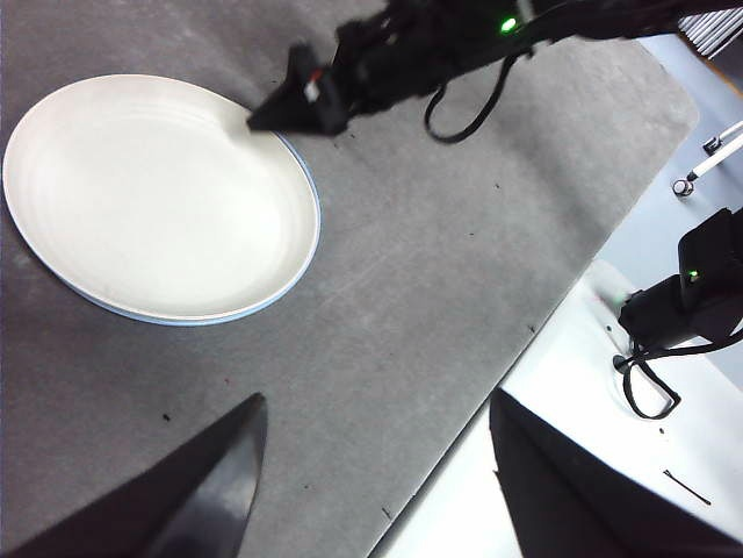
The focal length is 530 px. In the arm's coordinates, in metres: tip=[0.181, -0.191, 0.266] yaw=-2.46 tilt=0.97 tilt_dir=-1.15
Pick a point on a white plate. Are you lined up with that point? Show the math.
White plate: at (157, 192)
Spot straight below the gripper: (235, 536)
Error right in the image: about -0.091 m
Error up in the image: about 0.222 m
Image right, in the arm's axes = (cos(yaw), sin(yaw)) = (cos(-2.46), sin(-2.46)) = (-0.777, -0.630)
Image up, in the arm's axes = (-sin(yaw), cos(yaw)) = (0.630, -0.777)
Move = error right * image right + error up * image up = -0.091 * (-0.777, -0.630) + 0.222 * (0.630, -0.777) = (0.211, -0.115) m
Target = tip + move = (0.181, -0.191) + (0.211, -0.115) = (0.392, -0.306) m
Length of the move = sqrt(0.211^2 + (-0.115)^2) = 0.240 m
Lined up (within 0.02 m)? 0.240 >= 0.02, so no
